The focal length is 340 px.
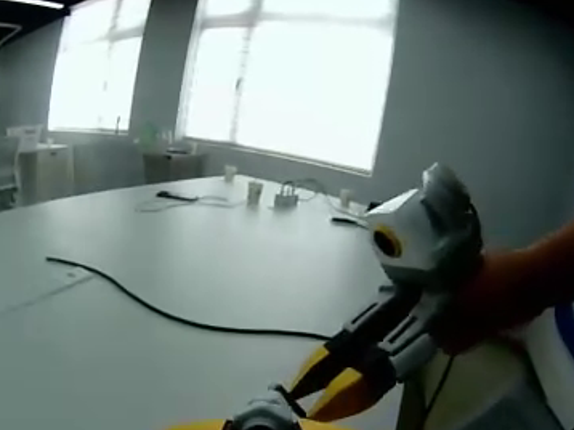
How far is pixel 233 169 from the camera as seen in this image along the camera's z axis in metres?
2.09

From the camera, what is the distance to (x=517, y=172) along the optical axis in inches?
80.13

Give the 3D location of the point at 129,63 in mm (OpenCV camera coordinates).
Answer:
(-1729, -1802, 3314)

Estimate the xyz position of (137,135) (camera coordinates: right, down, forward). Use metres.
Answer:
(-1.563, -0.893, 3.313)

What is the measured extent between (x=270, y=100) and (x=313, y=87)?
0.39 meters

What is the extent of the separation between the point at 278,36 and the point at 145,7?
1.83m

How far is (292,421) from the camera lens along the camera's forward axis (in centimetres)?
10.3

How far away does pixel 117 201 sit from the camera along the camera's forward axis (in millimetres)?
1153

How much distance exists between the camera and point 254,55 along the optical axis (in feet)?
9.14

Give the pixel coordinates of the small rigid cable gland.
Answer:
(265,427)

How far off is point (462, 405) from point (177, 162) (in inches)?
104.56

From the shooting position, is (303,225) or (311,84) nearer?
(303,225)

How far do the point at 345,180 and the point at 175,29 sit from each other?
7.593 feet

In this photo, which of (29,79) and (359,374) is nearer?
(359,374)

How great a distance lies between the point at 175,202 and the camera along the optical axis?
49.72 inches

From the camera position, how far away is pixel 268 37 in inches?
106.72

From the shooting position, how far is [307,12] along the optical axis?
2.55 m

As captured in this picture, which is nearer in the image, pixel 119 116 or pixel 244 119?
pixel 244 119
